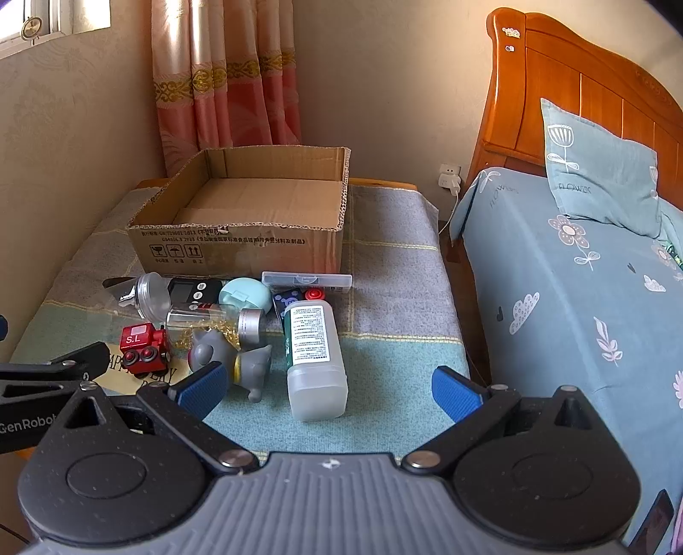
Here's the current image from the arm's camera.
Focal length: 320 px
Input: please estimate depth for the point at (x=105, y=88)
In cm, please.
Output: That's 37.7 cm.
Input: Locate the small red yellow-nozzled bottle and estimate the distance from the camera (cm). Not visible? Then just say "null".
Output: null
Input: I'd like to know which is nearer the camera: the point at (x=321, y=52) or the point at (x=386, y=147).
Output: That's the point at (x=321, y=52).
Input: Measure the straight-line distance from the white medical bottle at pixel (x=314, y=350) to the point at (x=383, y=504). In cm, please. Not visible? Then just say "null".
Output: It's about 19.1 cm.
